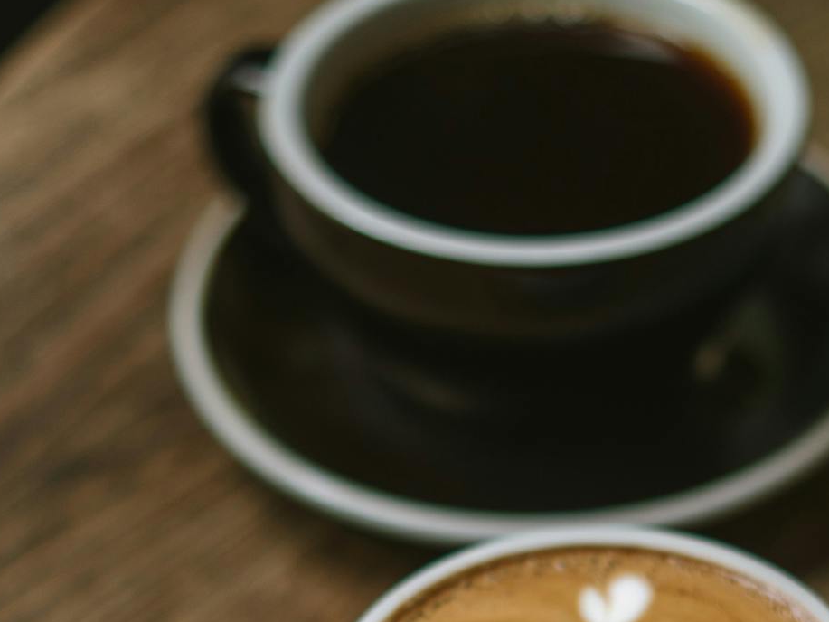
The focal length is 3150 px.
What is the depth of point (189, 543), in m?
0.649
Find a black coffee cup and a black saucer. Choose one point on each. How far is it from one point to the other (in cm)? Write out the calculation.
Black coffee cup: pixel (464, 263), depth ≈ 60.9 cm
Black saucer: pixel (579, 446), depth ≈ 65.1 cm
Gap in the image plane ≈ 4.0 cm
Depth gap = 65.1 - 60.9 = 4.2 cm
Total distance = sqrt(gap in the image plane^2 + depth gap^2) = sqrt(4.0^2 + 4.2^2) = 5.8 cm
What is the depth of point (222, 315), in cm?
68.7
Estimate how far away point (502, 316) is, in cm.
62.0
